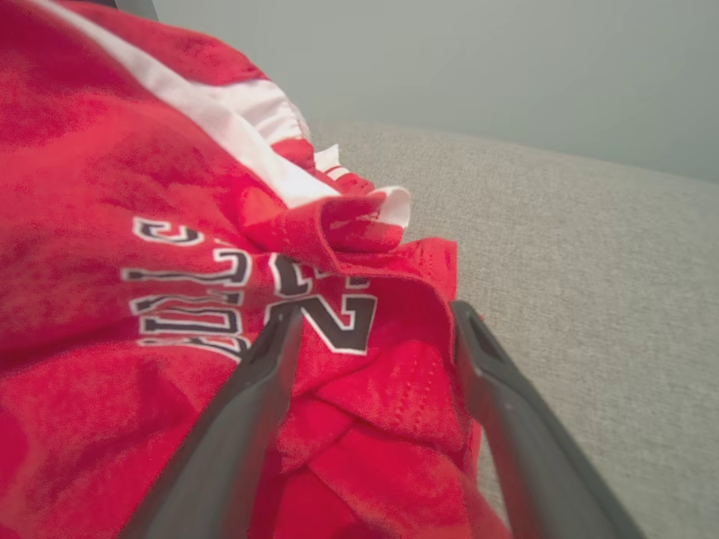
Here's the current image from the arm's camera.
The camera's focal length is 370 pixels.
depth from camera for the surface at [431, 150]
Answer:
26.8 centimetres
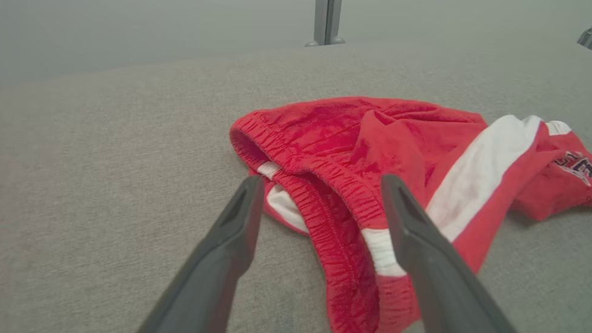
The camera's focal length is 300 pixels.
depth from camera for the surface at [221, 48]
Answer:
67.0 centimetres
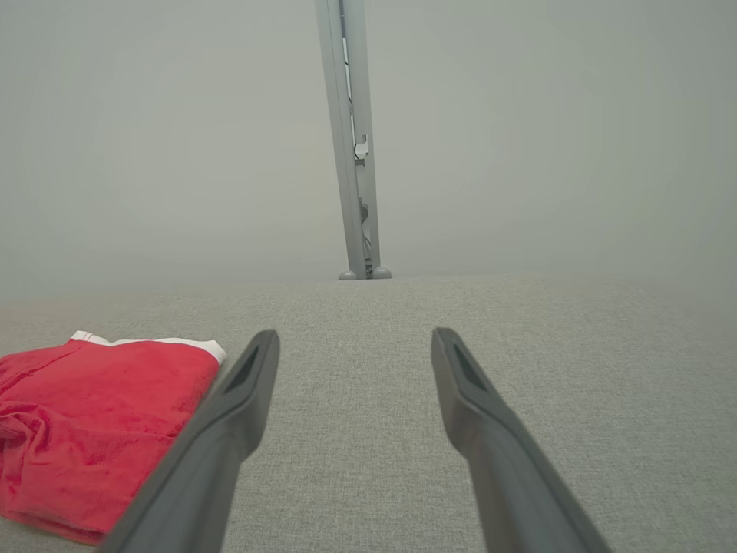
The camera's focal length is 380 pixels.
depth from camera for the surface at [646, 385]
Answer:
29.8 centimetres
